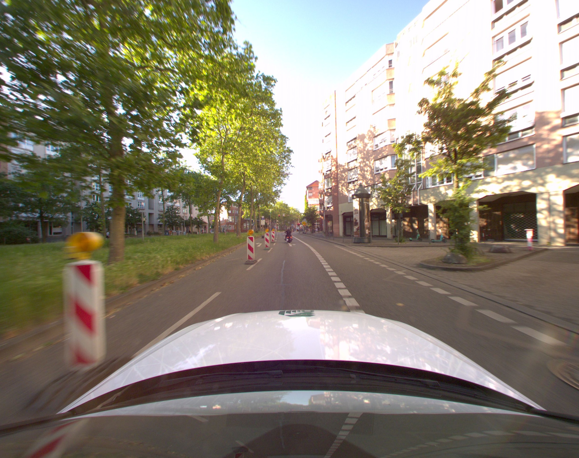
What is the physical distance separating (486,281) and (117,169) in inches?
399

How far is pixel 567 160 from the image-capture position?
12.4 meters

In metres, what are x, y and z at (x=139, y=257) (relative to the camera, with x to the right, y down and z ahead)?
(-5.43, 1.04, 7.63)

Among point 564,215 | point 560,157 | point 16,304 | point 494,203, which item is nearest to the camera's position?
point 16,304

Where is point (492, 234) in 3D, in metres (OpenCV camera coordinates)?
(15.99, 0.54, 17.38)

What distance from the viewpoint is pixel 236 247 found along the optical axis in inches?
663

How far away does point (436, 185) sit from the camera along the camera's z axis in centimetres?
1907

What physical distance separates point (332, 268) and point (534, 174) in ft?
49.8

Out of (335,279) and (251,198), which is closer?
(335,279)

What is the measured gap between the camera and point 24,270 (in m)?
5.96

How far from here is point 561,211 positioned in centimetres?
1253

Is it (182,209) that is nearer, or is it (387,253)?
(387,253)

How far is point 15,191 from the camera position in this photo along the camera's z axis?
22.1m

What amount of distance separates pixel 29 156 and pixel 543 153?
902 inches

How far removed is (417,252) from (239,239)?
1642 cm

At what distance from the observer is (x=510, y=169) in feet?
48.0

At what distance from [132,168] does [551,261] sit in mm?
14566

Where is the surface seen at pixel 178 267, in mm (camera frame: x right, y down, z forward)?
(-4116, 1407, 7750)

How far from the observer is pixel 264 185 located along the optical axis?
29.4m

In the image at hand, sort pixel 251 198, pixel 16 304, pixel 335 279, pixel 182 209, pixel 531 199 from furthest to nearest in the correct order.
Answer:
pixel 182 209
pixel 251 198
pixel 531 199
pixel 335 279
pixel 16 304

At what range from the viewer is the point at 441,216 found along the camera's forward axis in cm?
930

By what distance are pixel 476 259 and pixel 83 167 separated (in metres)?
12.5

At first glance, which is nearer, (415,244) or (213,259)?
(213,259)
